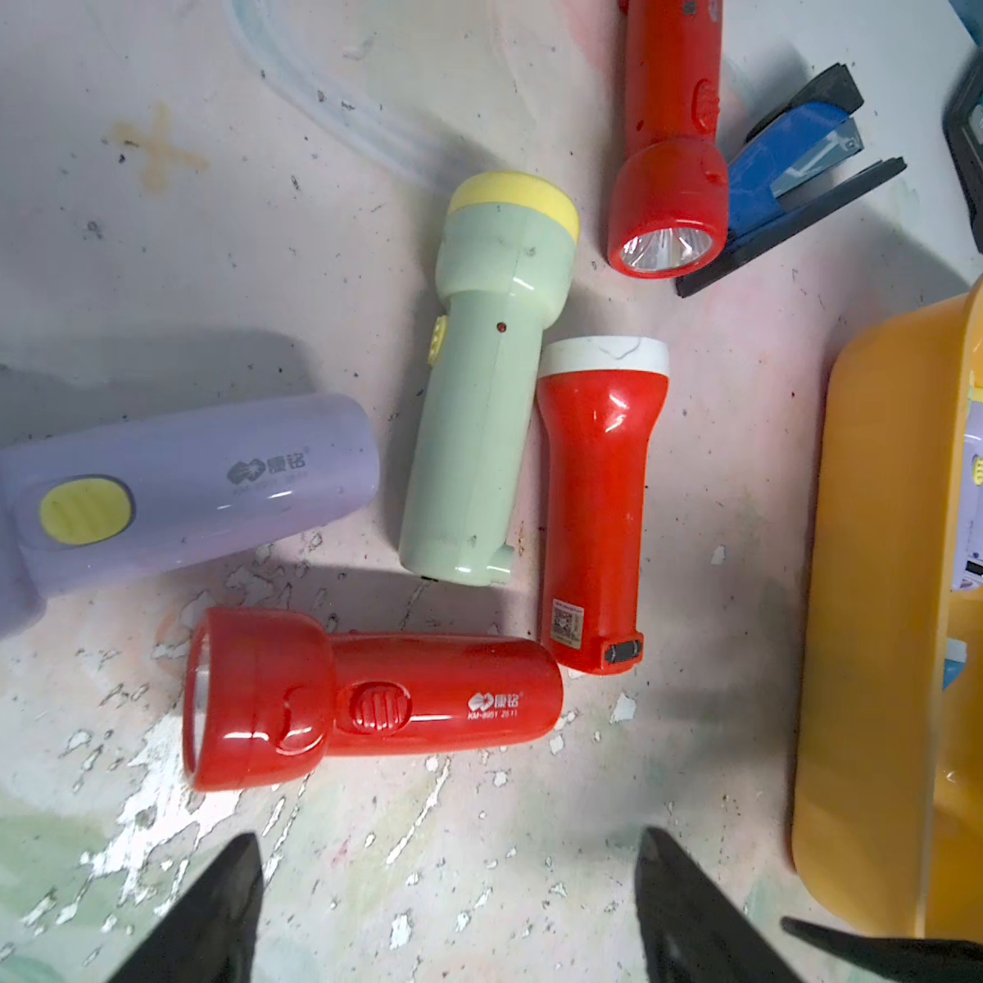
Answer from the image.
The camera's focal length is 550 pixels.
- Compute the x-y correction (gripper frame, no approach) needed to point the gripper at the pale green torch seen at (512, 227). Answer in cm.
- Right: 2.0 centimetres; up: 8.8 centimetres.
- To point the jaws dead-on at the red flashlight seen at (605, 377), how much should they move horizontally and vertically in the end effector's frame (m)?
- Right: 0.055 metres; up: 0.044 metres.
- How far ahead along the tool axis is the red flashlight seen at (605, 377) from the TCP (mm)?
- 131 millimetres.
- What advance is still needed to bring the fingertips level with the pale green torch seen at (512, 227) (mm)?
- 128 millimetres.
